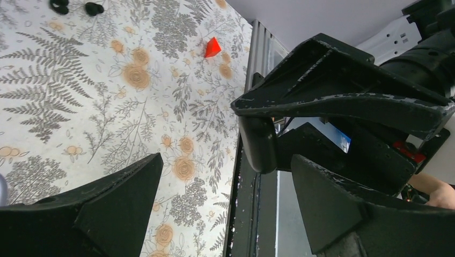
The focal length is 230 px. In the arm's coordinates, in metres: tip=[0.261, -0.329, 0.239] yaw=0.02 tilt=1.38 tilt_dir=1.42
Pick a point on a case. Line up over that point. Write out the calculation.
Case: at (257, 142)
Spot straight below the gripper: (116, 200)
Error right in the picture ~ 0.028 m
Error up in the picture ~ 0.019 m
Picture right, in the arm's axes = (cos(yaw), sin(yaw)) = (cos(0.02), sin(0.02)) = (1.000, 0.020)
Picture up, in the arm's axes = (-sin(yaw), cos(yaw)) = (-0.020, 1.000)
Move = error right * picture right + error up * picture up = 0.028 * (1.000, 0.020) + 0.019 * (-0.020, 1.000) = (0.028, 0.020) m
New position = tip + move = (0.261, -0.329) + (0.028, 0.020) = (0.289, -0.309) m
Distance to move = sqrt(0.028**2 + 0.020**2) = 0.034 m
Already lined up (within 0.02 m)? 0.034 >= 0.02, so no
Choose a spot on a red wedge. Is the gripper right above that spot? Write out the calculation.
Red wedge: at (212, 47)
Spot straight below the gripper: (116, 200)
Error right in the picture ~ 0.125 m
Error up in the picture ~ 0.332 m
Picture right, in the arm's axes = (cos(yaw), sin(yaw)) = (cos(0.02), sin(0.02)) = (1.000, 0.020)
Picture up, in the arm's axes = (-sin(yaw), cos(yaw)) = (-0.020, 1.000)
Move = error right * picture right + error up * picture up = 0.125 * (1.000, 0.020) + 0.332 * (-0.020, 1.000) = (0.118, 0.335) m
New position = tip + move = (0.261, -0.329) + (0.118, 0.335) = (0.379, 0.006) m
Distance to move = sqrt(0.118**2 + 0.335**2) = 0.355 m
Lined up (within 0.02 m)? 0.355 >= 0.02, so no
